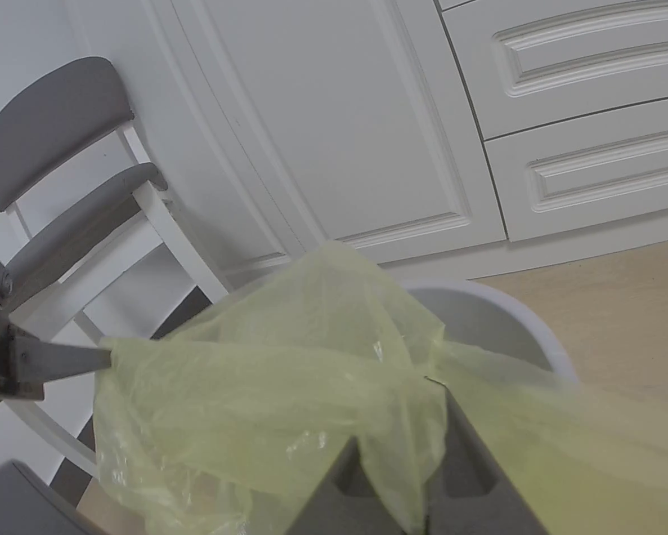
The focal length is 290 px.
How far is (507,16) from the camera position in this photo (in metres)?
0.223

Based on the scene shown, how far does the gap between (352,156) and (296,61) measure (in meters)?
0.172

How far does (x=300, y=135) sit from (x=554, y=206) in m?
0.426

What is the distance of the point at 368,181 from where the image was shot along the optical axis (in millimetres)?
461

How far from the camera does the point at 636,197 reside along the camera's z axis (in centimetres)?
27.5

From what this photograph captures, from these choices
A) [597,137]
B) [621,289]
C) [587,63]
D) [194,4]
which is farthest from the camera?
[194,4]

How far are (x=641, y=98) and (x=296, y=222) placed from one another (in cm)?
61.4

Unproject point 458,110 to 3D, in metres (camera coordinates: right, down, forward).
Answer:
(0.160, -0.211, 0.329)

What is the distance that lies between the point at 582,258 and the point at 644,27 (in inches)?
14.95

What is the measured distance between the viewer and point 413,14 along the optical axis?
0.895ft

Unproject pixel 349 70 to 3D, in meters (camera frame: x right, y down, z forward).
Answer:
(0.010, -0.273, 0.355)

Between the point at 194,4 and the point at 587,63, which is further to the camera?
the point at 194,4

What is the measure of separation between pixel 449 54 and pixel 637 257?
17.95 inches

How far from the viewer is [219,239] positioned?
0.734 metres

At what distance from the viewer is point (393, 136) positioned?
39.4 cm

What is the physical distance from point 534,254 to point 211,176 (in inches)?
25.97

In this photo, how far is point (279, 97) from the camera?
16.76 inches

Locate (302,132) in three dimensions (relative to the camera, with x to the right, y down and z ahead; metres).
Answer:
(-0.058, -0.216, 0.451)

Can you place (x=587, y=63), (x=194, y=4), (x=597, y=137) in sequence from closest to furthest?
(x=587, y=63) < (x=597, y=137) < (x=194, y=4)

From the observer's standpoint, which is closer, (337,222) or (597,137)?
(597,137)

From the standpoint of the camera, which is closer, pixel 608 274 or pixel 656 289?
pixel 656 289

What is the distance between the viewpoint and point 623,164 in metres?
0.259

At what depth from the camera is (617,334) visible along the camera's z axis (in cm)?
27.6
